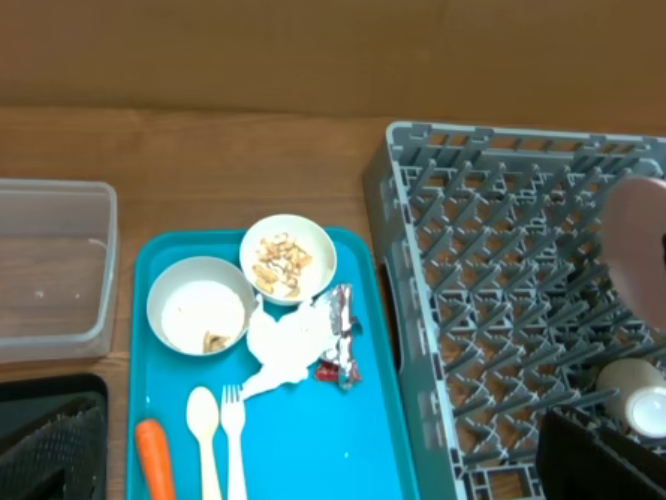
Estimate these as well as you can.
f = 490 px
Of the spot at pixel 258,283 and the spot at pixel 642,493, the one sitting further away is the spot at pixel 258,283.
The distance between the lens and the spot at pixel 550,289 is 27.5in.
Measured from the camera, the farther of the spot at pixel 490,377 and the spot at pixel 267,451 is the spot at pixel 490,377.
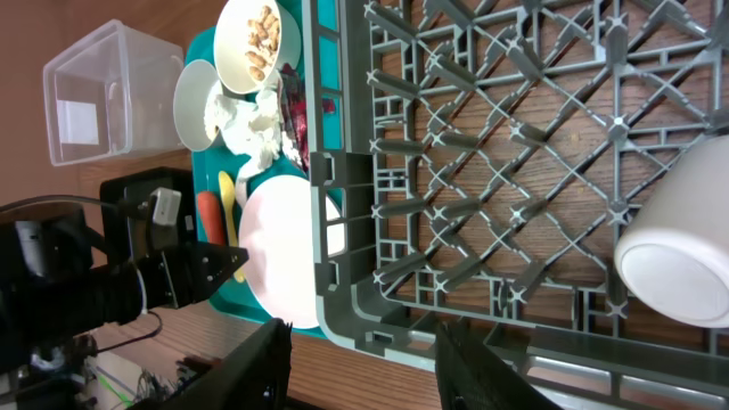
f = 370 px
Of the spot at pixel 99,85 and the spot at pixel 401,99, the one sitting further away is the spot at pixel 99,85.
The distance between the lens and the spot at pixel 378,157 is 14.8in.
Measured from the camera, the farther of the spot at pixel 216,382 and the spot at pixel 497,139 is the spot at pixel 497,139.
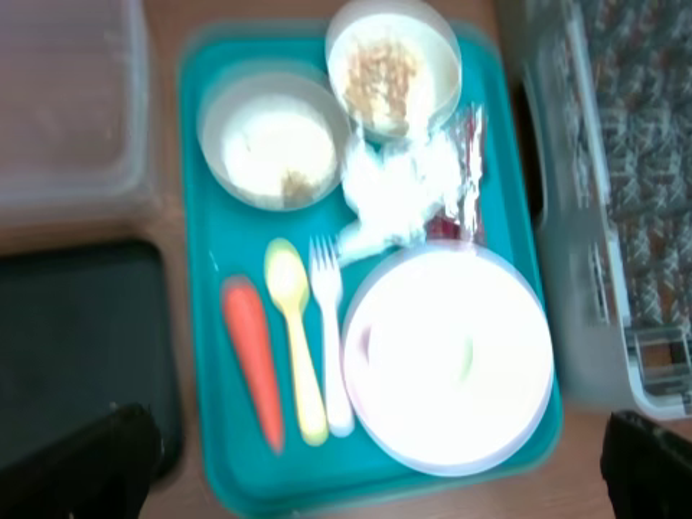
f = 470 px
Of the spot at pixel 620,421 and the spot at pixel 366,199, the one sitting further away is the spot at pixel 366,199.
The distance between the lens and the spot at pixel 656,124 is 18.4in.
